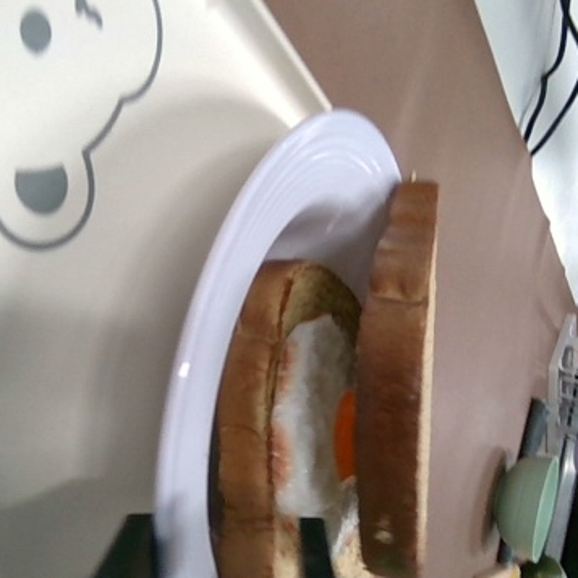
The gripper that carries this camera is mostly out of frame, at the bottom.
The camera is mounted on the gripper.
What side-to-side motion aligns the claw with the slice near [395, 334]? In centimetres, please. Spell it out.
five centimetres right
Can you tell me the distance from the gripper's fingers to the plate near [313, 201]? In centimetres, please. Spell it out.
twelve centimetres
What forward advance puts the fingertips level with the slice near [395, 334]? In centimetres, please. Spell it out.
three centimetres
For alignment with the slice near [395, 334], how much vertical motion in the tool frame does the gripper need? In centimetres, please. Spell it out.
six centimetres up
